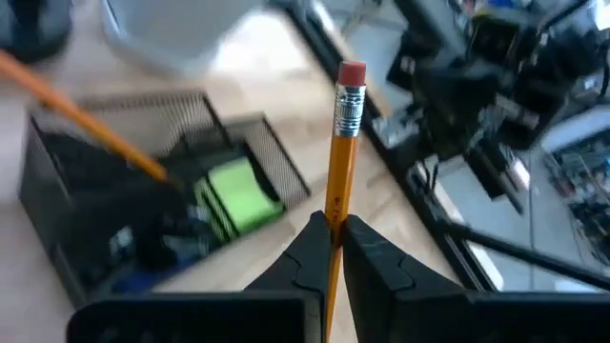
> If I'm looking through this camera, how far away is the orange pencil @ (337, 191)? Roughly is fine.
9 centimetres
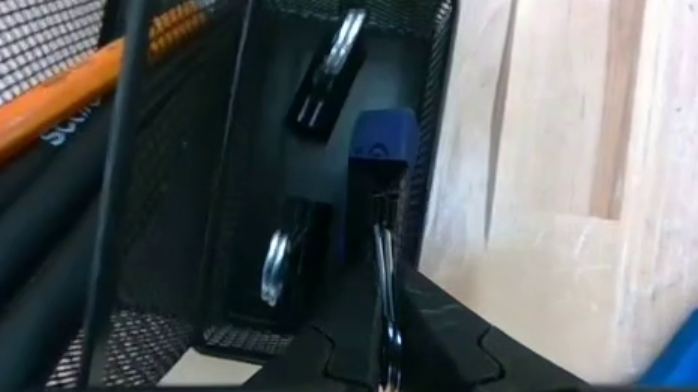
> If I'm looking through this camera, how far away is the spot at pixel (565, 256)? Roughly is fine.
14 centimetres
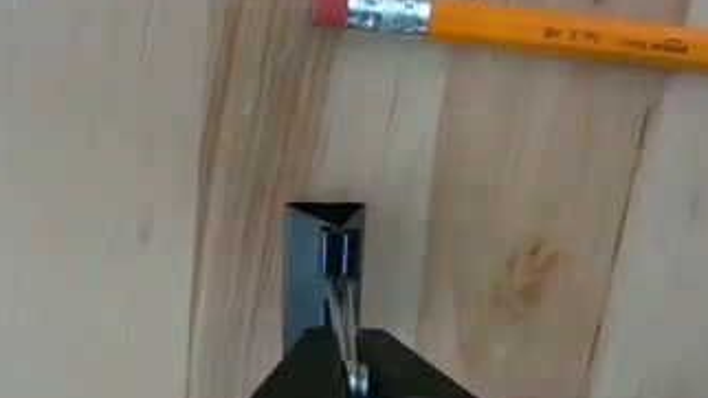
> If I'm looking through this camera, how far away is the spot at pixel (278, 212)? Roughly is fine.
12 centimetres
